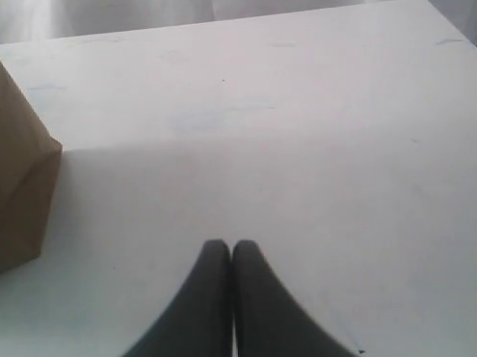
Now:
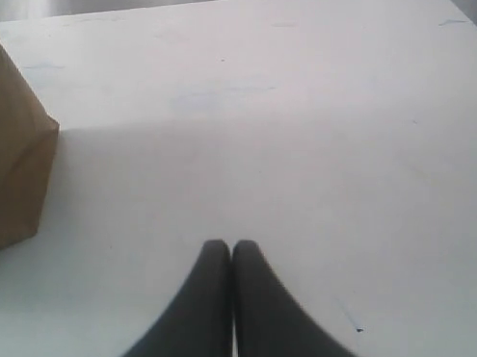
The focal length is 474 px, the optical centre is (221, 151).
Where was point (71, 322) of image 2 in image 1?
[74, 345]
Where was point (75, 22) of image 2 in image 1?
[78, 43]
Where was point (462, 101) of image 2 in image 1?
[460, 119]
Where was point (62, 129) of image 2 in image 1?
[65, 150]
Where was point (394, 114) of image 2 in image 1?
[394, 132]
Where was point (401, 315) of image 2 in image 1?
[403, 336]
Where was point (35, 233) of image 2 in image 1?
[38, 254]
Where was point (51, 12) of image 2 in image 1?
[54, 34]
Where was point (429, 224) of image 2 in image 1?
[430, 243]
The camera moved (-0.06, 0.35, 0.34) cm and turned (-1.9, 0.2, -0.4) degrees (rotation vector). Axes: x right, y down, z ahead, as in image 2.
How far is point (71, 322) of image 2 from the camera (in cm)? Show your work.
Same point in image 1: (74, 345)
Lens distortion: small
Corrected for the turn = (74, 345) rotated by (1.9, -0.2, 0.4) degrees = (73, 326)
Shift in y = 326 - 322 = 4 px, too small to triangulate
Depth ≈ 28.6 cm
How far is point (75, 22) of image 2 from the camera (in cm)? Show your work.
Same point in image 1: (78, 43)
Lens distortion: small
Corrected for the turn = (78, 43) rotated by (1.9, -0.2, 0.4) degrees = (76, 25)
Shift in y = 25 - 22 = 3 px, too small to triangulate
Depth ≈ 65.3 cm
